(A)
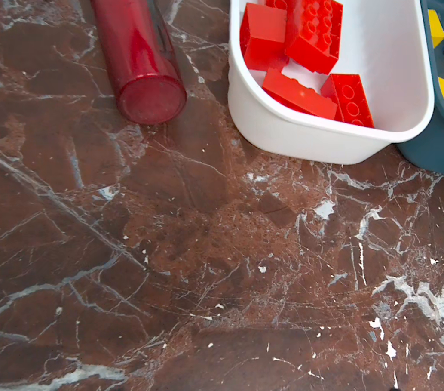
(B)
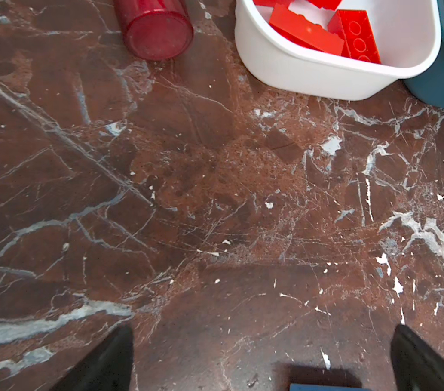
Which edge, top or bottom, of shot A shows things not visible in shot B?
top

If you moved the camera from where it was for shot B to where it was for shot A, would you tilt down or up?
up

